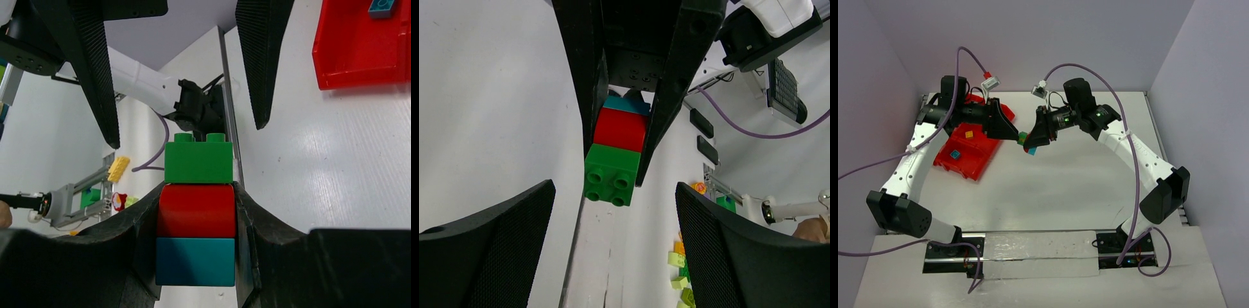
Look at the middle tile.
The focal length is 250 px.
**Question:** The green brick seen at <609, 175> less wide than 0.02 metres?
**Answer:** no

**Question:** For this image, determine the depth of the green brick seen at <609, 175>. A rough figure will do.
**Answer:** 15 centimetres

